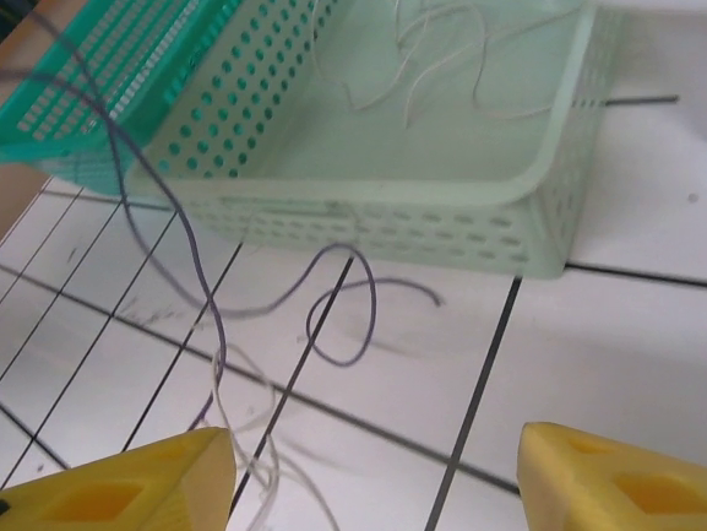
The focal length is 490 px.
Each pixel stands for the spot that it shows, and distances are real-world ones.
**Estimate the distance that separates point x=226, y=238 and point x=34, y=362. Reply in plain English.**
Approximately 20.6 centimeters.

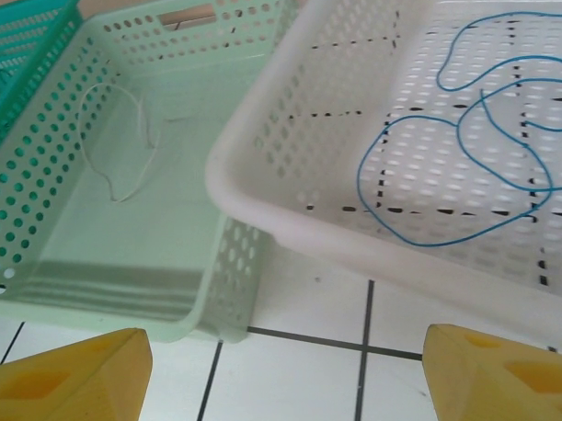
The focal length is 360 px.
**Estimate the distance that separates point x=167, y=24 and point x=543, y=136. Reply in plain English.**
Approximately 37.7 centimeters.

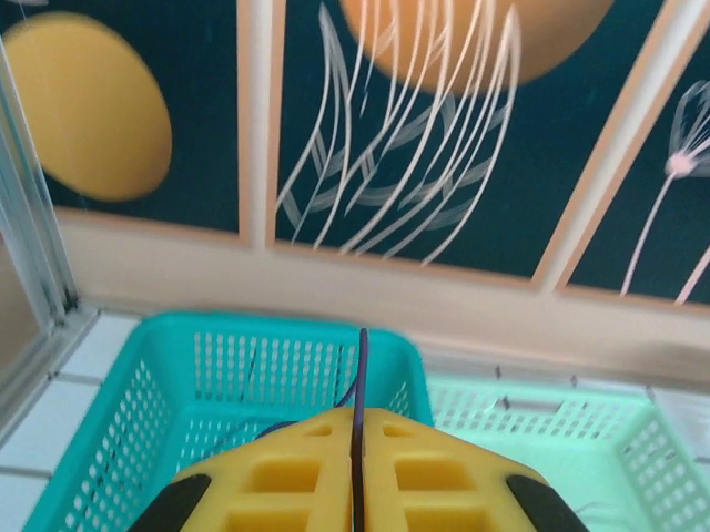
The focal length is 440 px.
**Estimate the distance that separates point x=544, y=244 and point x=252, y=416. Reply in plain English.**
Approximately 36.7 centimeters.

